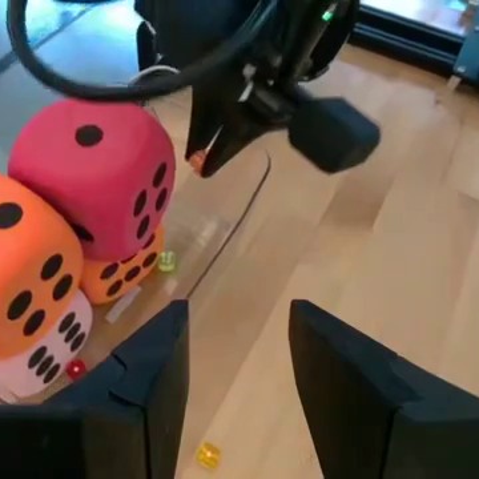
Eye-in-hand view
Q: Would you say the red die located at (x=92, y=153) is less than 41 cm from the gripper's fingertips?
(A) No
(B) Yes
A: (B)
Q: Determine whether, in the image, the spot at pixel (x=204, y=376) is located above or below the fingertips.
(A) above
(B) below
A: (B)
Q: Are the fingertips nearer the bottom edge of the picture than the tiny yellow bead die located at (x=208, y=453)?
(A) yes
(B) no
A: (B)
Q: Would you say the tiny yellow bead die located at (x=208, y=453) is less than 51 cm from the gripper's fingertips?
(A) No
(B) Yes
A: (B)
